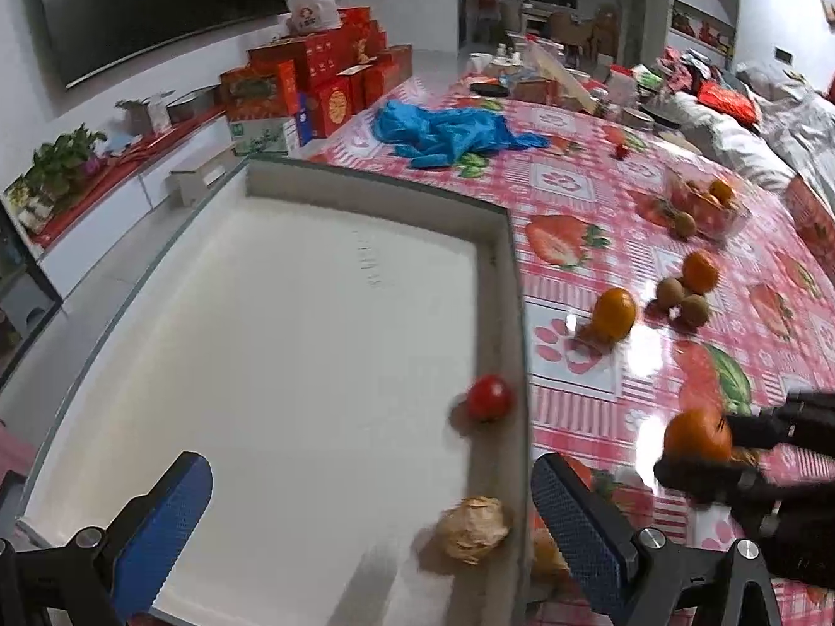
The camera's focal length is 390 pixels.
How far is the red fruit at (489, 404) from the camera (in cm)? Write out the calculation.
Physical size ≈ 2.3 cm
Edge pixels: (489, 374), (489, 421)
Size in the image = 421 - 374 = 47 px
Distance = focal length × physical size / size in the image = 390 × 2.3 / 47 = 19.1 cm
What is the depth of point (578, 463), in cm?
17.9
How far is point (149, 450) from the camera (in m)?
0.165
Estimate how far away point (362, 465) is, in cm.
18.1
